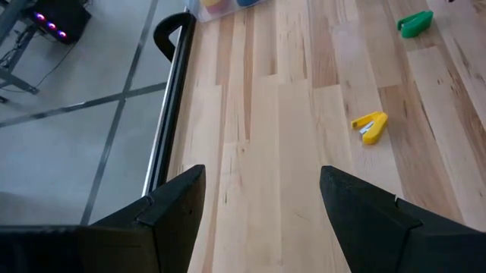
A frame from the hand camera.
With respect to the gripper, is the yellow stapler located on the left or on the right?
Right
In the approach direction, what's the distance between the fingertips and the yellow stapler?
18.6cm
